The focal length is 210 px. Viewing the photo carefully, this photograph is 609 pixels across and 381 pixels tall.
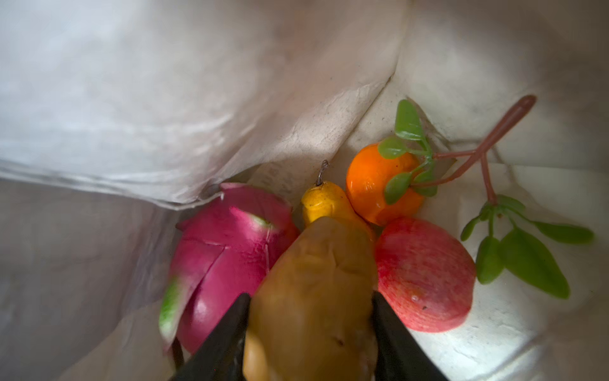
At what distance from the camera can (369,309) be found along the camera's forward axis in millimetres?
83

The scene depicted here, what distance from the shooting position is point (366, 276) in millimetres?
89

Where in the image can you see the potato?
(316, 264)

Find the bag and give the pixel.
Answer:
(165, 98)

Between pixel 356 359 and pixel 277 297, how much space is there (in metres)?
0.03

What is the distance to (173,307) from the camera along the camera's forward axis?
0.357ft

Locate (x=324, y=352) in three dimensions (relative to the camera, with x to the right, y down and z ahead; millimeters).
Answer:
(5, 50, 68)

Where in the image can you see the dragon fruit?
(224, 251)

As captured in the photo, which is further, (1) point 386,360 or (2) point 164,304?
(2) point 164,304

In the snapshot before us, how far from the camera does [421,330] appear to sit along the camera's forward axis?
12.3 cm

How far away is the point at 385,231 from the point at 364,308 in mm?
71

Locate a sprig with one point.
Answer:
(527, 260)

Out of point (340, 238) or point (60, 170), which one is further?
point (340, 238)

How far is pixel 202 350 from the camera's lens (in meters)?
0.06

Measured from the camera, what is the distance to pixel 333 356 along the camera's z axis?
6.8 centimetres

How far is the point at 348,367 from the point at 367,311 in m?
0.02

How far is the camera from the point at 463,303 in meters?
0.12

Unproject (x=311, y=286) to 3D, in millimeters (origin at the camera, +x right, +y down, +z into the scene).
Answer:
(1, 35, 78)

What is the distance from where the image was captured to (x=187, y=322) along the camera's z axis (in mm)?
113

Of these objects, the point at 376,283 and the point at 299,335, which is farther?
the point at 376,283
